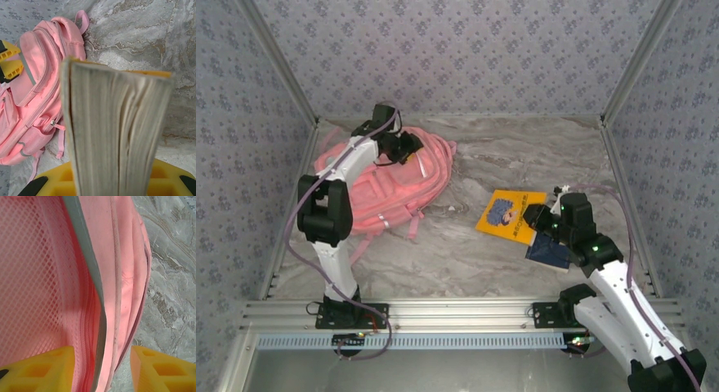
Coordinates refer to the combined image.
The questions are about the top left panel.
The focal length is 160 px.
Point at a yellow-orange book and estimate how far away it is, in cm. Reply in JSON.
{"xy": [114, 122], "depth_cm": 5.2}
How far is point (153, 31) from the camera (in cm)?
29.0
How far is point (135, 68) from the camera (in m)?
0.304
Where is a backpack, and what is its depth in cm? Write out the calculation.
Location: (29, 102)
Edges: (17, 163), (50, 21)
Span in pixels = √((50 - 17)² + (163 - 21)²) = 146 px
Real span ≈ 40.1 cm
Distance = focal length × real span / span in pixels = 160 × 40.1 / 146 = 43.9 cm
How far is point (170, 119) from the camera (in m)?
0.243
